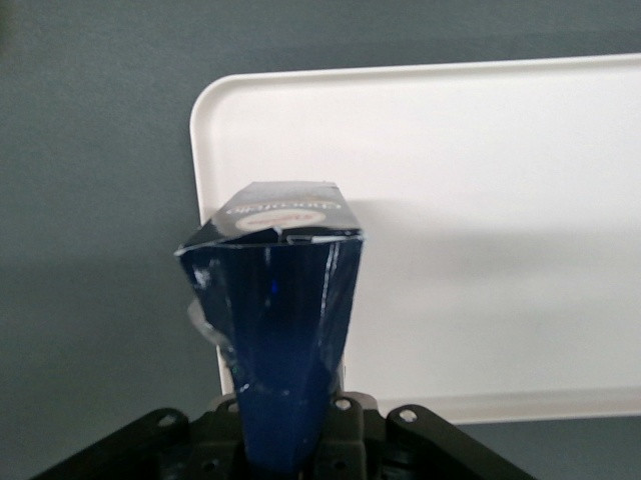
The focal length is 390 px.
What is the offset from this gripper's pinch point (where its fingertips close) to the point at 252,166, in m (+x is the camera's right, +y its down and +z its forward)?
(-0.031, -0.101, 0.076)

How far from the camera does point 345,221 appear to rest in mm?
194

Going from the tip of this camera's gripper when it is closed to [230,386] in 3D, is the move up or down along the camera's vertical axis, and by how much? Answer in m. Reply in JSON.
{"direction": "down", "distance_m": 0.051}

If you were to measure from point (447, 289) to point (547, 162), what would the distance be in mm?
102

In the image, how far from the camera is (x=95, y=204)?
24.9 centimetres

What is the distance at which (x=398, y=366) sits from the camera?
0.279m

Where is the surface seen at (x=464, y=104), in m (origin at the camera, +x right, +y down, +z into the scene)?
(0.084, -0.085, 0.232)

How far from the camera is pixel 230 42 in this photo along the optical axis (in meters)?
0.226

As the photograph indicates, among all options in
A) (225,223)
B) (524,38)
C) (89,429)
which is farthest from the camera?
(89,429)

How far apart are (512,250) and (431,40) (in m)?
0.142

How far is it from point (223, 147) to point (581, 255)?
0.802ft

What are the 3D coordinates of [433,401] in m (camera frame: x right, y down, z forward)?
(0.081, 0.116, 0.286)

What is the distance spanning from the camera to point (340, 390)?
124mm

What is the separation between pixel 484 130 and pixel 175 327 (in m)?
0.242

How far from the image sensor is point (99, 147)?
0.788 feet

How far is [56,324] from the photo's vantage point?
0.272 meters

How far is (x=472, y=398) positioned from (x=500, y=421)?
31mm

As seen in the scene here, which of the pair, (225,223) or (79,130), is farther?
(79,130)

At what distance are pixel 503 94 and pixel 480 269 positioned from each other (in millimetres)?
111

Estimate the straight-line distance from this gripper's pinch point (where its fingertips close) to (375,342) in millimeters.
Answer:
122

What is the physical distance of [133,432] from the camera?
104 mm

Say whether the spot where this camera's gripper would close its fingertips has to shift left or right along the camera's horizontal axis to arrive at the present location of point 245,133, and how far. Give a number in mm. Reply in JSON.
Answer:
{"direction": "left", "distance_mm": 35}

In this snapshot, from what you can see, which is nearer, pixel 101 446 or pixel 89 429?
pixel 101 446

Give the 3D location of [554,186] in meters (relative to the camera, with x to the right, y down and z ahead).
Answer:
(0.147, -0.037, 0.245)

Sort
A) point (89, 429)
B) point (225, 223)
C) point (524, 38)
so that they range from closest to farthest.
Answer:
point (225, 223), point (524, 38), point (89, 429)

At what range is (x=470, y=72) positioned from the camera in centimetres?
22.8
